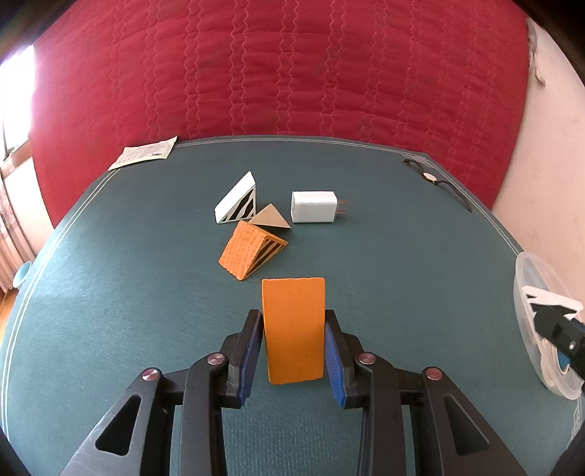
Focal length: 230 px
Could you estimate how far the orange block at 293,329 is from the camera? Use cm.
10.3 cm.
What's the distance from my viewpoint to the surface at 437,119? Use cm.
42.6 cm.
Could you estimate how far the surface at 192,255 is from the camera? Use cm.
18.8 cm.
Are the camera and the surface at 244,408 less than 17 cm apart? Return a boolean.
True
